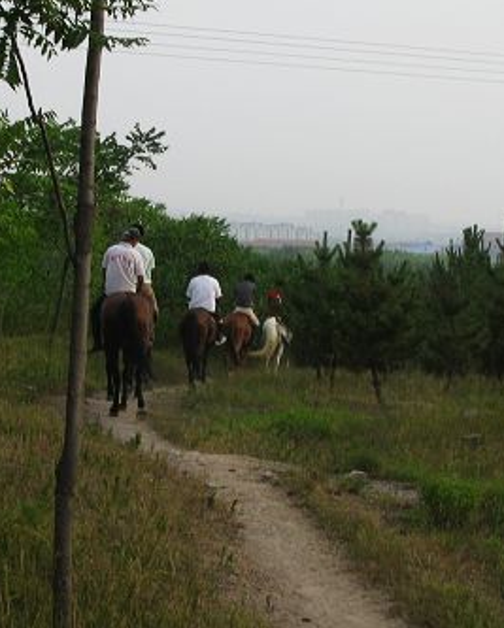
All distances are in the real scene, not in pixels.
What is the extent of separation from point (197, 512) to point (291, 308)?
47.6 feet

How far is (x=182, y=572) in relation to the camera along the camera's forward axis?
7297 mm

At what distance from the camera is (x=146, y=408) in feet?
54.3

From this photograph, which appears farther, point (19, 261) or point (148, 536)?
point (19, 261)

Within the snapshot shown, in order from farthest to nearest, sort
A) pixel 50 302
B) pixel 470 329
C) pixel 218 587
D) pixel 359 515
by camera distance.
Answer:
pixel 50 302, pixel 470 329, pixel 359 515, pixel 218 587

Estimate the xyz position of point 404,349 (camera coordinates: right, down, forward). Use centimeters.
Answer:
(252, 59, 1872)

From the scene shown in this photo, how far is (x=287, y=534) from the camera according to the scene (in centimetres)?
925

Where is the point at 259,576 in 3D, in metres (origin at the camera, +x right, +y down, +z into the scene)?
(0.05, 1.84, 8.01)

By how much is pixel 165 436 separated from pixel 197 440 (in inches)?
24.4

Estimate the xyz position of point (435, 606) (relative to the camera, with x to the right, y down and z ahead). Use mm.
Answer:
(1172, 1872, 7294)

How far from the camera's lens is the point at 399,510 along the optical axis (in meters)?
10.4

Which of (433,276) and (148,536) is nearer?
(148,536)

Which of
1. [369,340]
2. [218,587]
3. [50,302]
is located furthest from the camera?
[50,302]

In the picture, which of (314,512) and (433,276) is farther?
(433,276)

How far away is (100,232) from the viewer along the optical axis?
23648 mm

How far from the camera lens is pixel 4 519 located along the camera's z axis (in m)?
7.78

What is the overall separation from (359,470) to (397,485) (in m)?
0.75

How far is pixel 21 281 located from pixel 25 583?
18709 mm

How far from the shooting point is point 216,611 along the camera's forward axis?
6544 mm

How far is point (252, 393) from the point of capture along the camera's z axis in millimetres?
18982

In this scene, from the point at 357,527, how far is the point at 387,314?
9448 mm

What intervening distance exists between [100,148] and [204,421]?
11.8 metres

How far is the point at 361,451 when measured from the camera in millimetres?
13031
